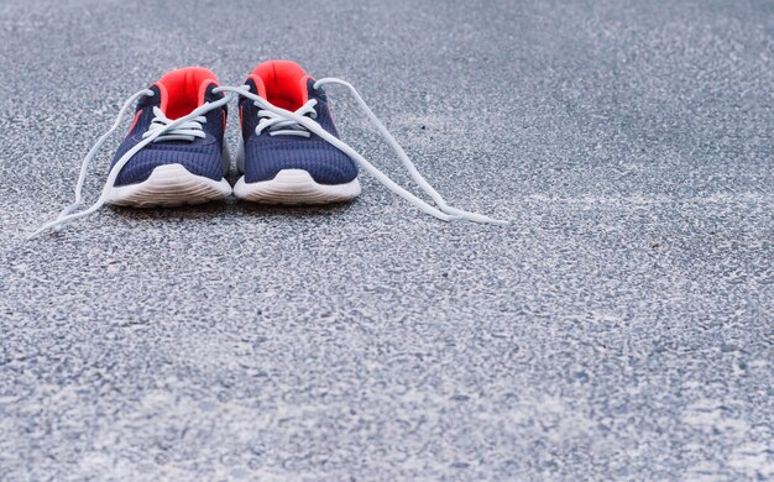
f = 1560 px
Prompt: How wide do my fingers need to spread to hold the navy blue sneaker near (289, 143)? I need it in metres.
Response: ~0.09 m

Prompt: Depth reading at the navy blue sneaker near (289, 143)? I need it in metres.
Response: ~1.33 m

Prompt: Tell me how far it is between the white rubber sole near (296, 189) and the navy blue sneaker near (289, 143). I need it in metres.
Response: ~0.05 m

